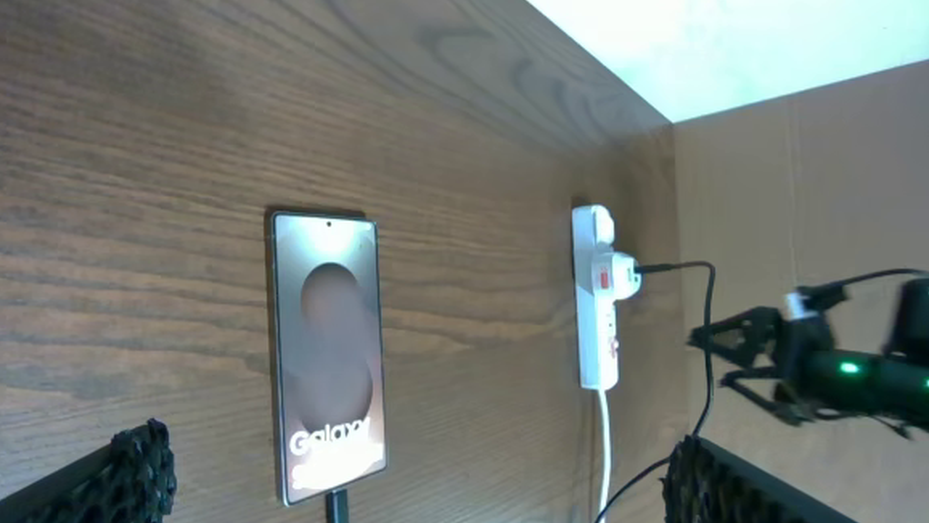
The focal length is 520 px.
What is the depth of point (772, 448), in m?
0.82
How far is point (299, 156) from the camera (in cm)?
31.2
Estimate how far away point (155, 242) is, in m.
0.25
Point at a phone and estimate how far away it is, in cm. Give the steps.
Position in the image: (327, 314)
Edge pixels: (321, 216), (334, 487)
Size in pixels = √((334 - 321)² + (487 - 216)²) = 271 px
True size ≈ 16.0 cm
Depth = focal length · true size / size in pixels = 520 · 16.0 / 271 = 30.7 cm
